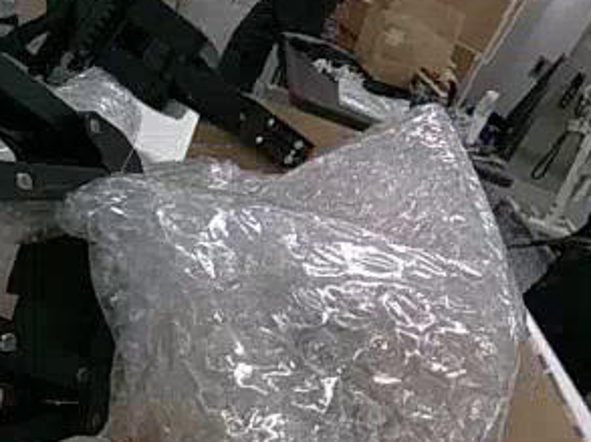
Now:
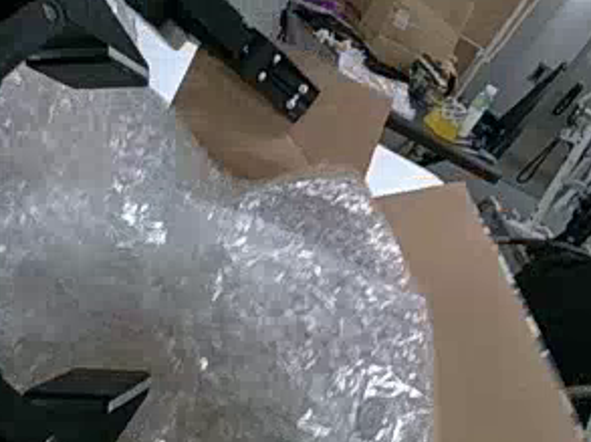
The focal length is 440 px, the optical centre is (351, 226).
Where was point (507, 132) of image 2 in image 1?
[515, 130]
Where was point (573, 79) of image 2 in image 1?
[575, 69]
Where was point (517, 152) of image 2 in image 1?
[528, 147]
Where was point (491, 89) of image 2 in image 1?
[492, 94]
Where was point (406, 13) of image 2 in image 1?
[399, 31]
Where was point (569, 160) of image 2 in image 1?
[582, 150]
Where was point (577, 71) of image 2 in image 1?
[578, 60]
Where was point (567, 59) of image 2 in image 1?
[566, 50]
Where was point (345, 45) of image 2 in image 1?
[343, 71]
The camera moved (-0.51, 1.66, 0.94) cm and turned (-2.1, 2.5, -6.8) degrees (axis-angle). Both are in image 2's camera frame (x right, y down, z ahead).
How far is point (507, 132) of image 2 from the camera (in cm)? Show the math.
In image 1: (515, 130)
Lens distortion: small
Corrected for the turn = (515, 130) rotated by (2.1, -2.5, 6.8) degrees = (506, 134)
Disparity in y = 134 - 132 = 2 px, too small to triangulate
Estimated depth ≈ 445.9 cm
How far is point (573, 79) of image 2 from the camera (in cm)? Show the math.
In image 1: (575, 69)
Lens distortion: small
Corrected for the turn = (575, 69) rotated by (2.1, -2.5, 6.8) degrees = (572, 81)
Disparity in y = 81 - 79 = 2 px, too small to triangulate
Estimated depth ≈ 422.2 cm
